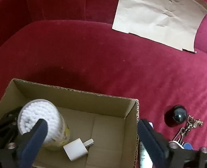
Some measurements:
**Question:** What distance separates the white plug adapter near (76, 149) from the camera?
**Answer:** 15.4 cm

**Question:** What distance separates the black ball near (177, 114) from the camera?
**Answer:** 18.7 cm

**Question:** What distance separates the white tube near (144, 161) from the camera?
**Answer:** 16.0 cm

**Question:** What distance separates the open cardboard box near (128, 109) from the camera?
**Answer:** 18.7 cm

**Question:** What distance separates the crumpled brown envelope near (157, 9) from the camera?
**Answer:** 32.0 cm

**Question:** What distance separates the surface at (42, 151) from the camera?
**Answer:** 16.8 cm

